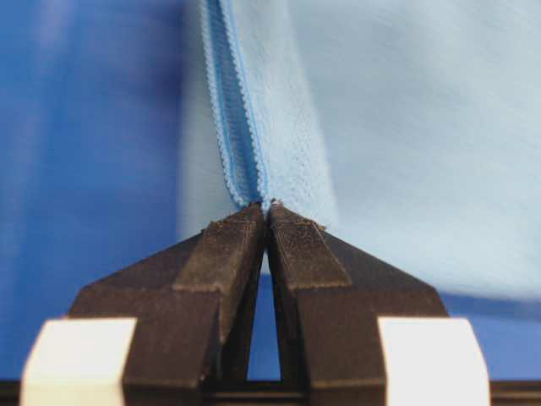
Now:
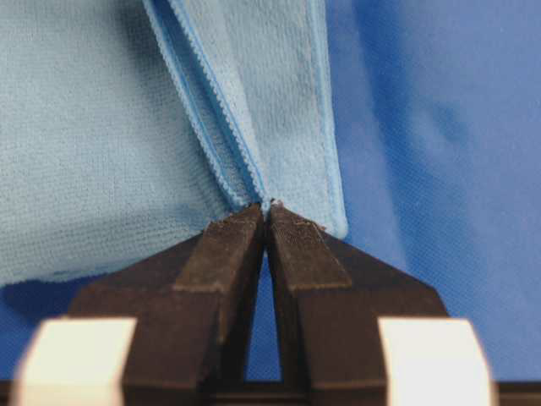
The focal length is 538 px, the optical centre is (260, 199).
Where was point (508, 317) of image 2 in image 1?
out of view
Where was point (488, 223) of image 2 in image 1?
out of view
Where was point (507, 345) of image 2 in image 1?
out of view
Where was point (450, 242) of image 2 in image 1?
out of view
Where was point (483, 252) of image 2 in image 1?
out of view
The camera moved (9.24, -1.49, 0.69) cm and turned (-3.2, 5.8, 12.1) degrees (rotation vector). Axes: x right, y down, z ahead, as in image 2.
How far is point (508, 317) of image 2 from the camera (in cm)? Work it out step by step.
Same point in image 1: out of view, so can't triangulate
Depth by eye ≈ 19.6 cm
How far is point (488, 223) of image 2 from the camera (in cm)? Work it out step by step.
Same point in image 1: out of view, so can't triangulate
Depth by eye ≈ 20.3 cm
